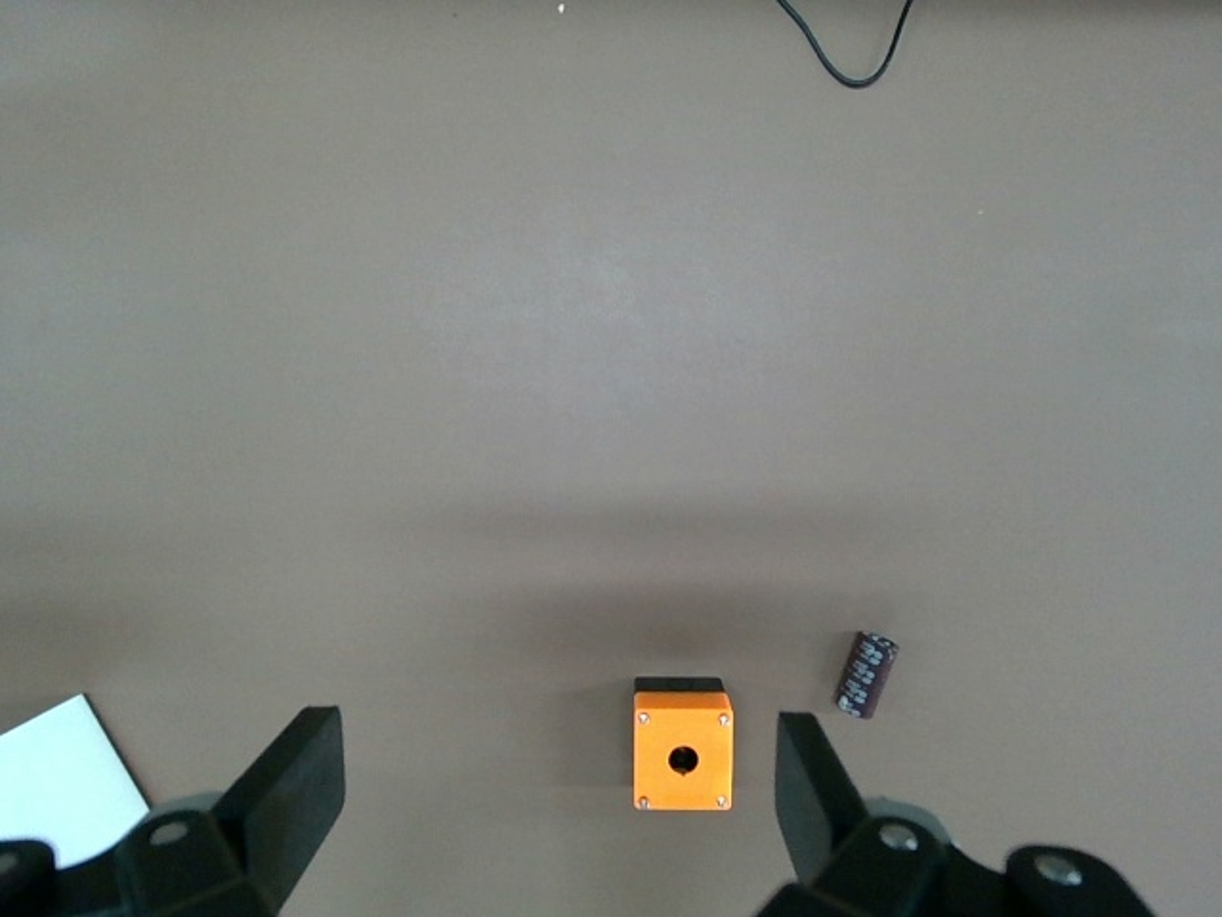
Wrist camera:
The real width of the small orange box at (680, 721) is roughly 7 cm.
